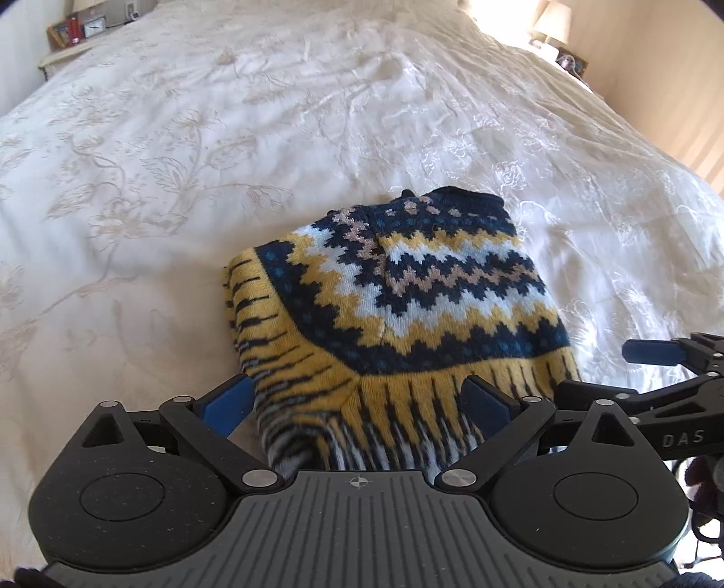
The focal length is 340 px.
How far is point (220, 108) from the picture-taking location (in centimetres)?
33.5

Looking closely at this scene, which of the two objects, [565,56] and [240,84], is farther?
[565,56]

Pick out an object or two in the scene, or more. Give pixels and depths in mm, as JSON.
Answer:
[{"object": "folded knit sweater", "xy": [398, 312], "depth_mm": 190}, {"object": "white embroidered bedspread", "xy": [181, 180], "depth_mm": 264}]

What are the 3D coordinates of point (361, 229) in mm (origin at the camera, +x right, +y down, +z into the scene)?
(2, -50, 224)

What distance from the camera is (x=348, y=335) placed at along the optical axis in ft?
0.58

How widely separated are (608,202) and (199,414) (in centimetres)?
52.8

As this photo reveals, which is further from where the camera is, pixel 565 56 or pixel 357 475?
pixel 565 56

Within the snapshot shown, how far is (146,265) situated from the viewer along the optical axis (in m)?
0.21

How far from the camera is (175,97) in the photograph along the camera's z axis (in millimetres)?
340

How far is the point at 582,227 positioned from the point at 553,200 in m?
0.05

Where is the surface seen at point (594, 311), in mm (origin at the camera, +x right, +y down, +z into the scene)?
(229, 8, 269)

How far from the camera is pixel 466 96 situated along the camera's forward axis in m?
0.49

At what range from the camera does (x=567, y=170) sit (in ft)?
1.30

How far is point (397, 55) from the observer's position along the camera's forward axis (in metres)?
0.56

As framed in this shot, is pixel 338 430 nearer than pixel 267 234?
Yes

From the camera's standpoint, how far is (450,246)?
23.0 cm

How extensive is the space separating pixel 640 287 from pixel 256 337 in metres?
0.43

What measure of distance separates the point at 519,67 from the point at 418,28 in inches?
14.02
